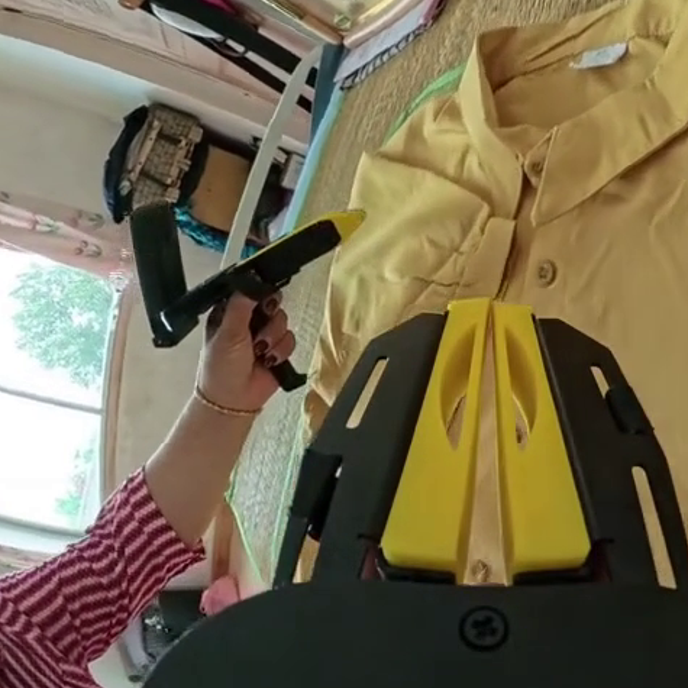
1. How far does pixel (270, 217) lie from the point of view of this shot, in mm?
2000 millimeters
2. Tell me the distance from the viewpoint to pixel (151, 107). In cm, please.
163.5 centimeters
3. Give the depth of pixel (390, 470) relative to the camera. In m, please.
0.074 meters
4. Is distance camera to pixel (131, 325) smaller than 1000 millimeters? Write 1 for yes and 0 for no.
0
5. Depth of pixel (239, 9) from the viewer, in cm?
74.5 centimeters
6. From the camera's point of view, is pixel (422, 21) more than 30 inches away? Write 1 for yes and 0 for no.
0
